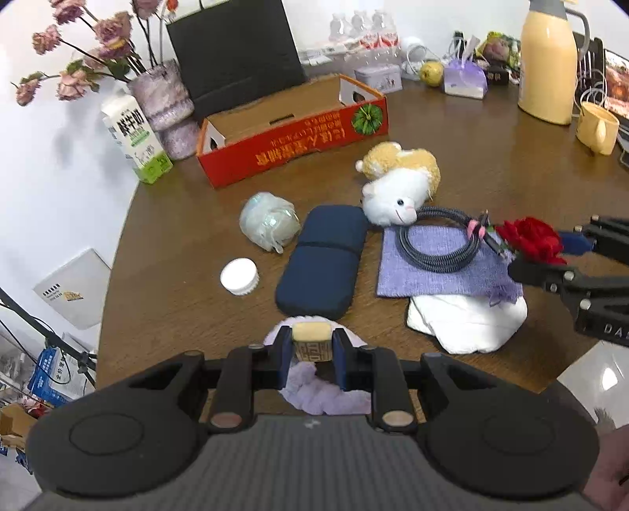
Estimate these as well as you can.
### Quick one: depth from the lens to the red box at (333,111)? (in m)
0.431 m, roughly.

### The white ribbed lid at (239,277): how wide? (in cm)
Approximately 4.1 cm.

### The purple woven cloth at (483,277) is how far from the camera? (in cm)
The purple woven cloth at (483,277) sits about 24.5 cm away.

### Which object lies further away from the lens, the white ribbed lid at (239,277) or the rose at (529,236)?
The white ribbed lid sits farther back.

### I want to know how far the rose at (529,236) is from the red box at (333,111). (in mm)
371 mm

